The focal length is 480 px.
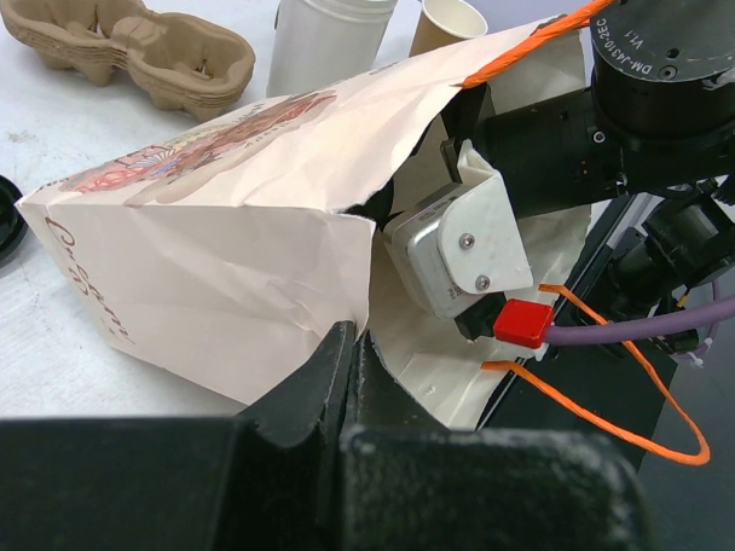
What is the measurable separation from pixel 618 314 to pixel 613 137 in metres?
0.367

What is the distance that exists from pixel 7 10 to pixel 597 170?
19.64 inches

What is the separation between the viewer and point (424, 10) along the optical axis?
0.564 meters

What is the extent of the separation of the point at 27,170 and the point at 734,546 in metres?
0.706

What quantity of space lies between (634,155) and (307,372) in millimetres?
177

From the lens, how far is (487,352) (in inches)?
10.18

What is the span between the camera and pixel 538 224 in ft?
0.849

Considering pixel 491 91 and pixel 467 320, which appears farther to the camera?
pixel 491 91

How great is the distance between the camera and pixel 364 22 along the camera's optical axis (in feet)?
1.420

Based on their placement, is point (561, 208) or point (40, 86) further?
point (40, 86)

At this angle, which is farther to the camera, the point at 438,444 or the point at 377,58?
the point at 377,58

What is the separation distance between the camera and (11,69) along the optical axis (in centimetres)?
44.9

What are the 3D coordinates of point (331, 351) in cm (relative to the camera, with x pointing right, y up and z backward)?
(-0.9, -1.9, -11.8)

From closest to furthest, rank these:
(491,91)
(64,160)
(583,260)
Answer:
(491,91)
(64,160)
(583,260)

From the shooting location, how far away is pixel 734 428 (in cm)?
49.3

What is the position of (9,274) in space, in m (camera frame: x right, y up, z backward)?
(-0.264, 0.000, -0.347)

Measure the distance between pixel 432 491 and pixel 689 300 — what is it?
664 millimetres

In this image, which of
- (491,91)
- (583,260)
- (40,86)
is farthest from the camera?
(583,260)

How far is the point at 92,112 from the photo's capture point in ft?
1.476

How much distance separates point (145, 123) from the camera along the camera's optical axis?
0.463 m

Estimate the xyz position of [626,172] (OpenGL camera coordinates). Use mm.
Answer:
(116, 46, -211)

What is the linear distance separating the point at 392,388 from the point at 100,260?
207 millimetres

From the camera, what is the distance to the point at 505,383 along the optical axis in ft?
1.408
